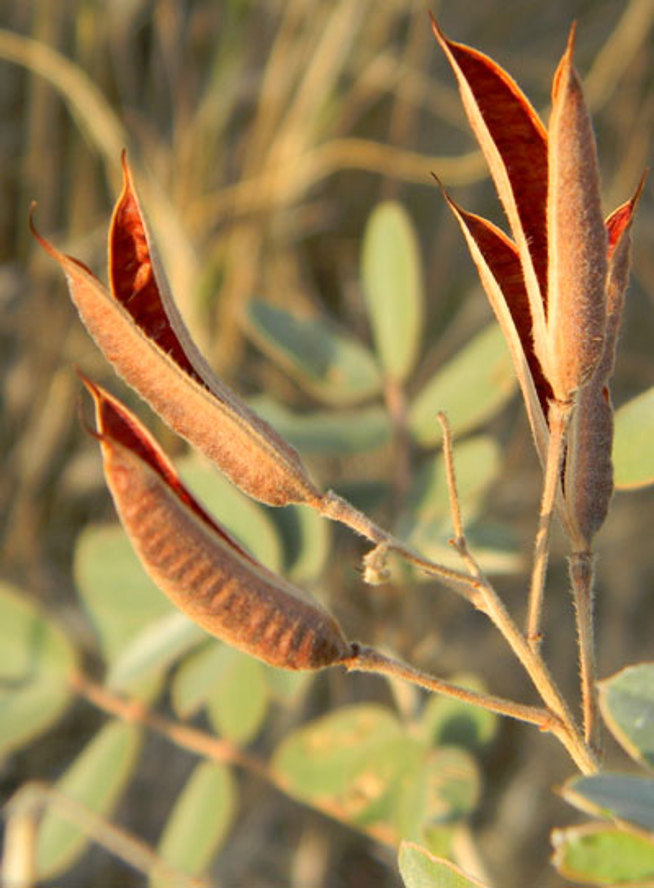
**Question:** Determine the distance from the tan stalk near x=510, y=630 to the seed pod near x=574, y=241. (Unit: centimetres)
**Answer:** Roughly 3 centimetres.

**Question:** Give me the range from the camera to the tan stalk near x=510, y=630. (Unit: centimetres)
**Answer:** Roughly 12 centimetres.

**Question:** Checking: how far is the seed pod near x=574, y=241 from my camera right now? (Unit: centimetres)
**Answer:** Roughly 11 centimetres.

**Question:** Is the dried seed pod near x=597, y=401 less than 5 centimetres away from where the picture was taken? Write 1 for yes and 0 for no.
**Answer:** 0

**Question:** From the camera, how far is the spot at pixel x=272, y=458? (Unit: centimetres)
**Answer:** Roughly 12 centimetres.

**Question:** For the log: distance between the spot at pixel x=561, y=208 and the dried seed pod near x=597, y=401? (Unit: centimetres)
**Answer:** Roughly 2 centimetres.

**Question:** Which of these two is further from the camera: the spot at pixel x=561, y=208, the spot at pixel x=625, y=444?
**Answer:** The spot at pixel x=625, y=444.

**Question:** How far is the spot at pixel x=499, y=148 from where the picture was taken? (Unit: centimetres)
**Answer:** Roughly 12 centimetres.

